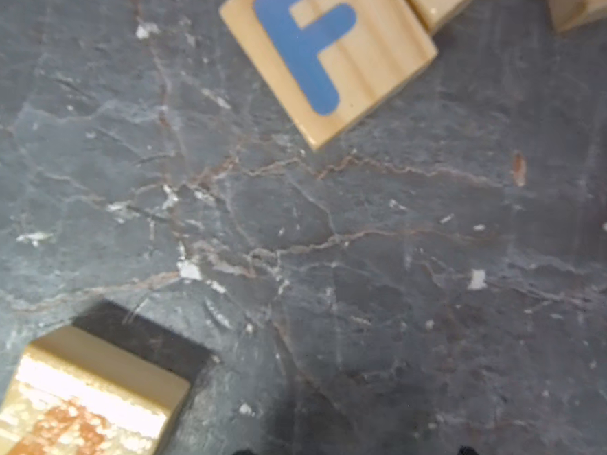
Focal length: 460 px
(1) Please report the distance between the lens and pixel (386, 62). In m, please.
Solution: 0.085 m
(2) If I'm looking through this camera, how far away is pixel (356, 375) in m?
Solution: 0.105 m
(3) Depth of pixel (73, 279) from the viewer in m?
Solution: 0.108 m
